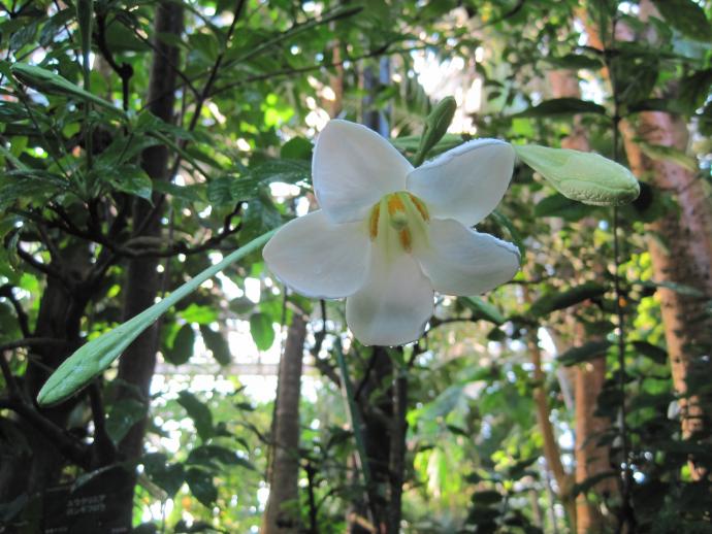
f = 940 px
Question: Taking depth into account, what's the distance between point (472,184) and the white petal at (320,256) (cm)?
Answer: 6.1

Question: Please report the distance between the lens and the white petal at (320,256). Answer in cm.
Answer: 34.3

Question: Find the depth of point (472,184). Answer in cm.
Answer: 32.9

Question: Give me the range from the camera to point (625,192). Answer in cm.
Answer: 29.5

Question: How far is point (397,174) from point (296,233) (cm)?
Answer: 4.1

